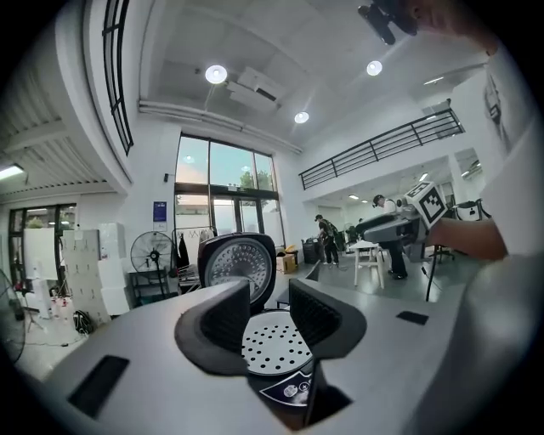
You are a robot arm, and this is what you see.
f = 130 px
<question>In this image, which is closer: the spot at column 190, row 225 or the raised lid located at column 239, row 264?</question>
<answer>The raised lid located at column 239, row 264</answer>
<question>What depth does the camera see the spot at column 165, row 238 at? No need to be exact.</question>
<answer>2.3 m</answer>
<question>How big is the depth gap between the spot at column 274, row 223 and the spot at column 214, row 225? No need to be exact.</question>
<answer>1.4 m</answer>
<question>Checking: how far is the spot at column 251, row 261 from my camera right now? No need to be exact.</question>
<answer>0.4 m</answer>
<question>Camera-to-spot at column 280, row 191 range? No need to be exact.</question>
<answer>4.9 m</answer>
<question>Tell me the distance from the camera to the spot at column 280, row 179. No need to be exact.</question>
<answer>4.9 m</answer>
